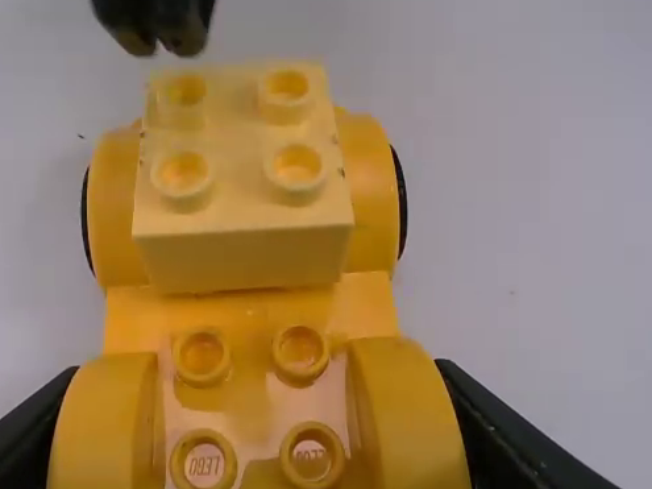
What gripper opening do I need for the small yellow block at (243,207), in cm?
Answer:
The small yellow block at (243,207): about 3.1 cm.
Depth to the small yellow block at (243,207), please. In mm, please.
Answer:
Somewhere near 75 mm.
